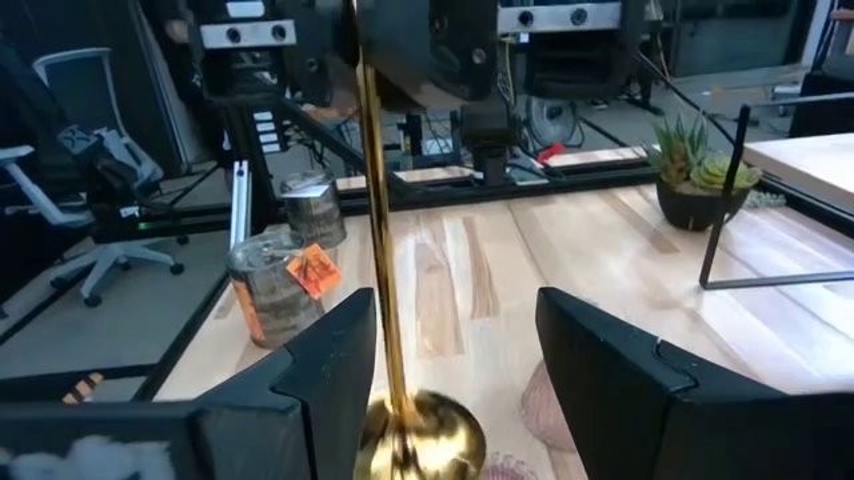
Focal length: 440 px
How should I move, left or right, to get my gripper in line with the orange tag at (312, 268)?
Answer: Left
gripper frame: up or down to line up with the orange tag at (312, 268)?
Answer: Down
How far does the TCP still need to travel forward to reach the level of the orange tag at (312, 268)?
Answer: 0.272 meters
